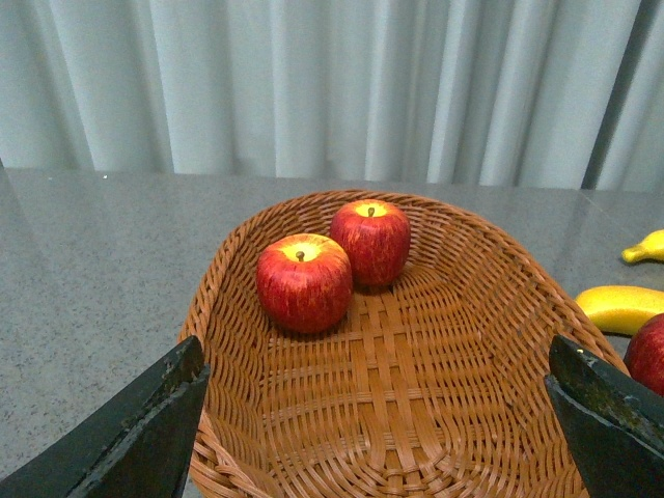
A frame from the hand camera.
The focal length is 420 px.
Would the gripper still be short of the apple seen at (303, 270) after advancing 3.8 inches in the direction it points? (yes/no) yes
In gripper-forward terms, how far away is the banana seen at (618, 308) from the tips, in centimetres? 18.4 centimetres
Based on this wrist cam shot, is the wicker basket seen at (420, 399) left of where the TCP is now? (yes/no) no
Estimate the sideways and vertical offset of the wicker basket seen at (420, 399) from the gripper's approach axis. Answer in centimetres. right by 4.8 centimetres, then down by 14.2 centimetres
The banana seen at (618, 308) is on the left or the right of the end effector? right
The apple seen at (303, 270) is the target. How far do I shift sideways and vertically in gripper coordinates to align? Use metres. left by 0.028 metres, then down by 0.080 metres
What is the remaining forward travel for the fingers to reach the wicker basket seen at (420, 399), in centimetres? 10.4 centimetres
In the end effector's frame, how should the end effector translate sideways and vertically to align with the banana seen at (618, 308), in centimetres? right by 22.0 centimetres, then down by 13.1 centimetres
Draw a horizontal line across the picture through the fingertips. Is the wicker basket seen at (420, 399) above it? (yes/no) no
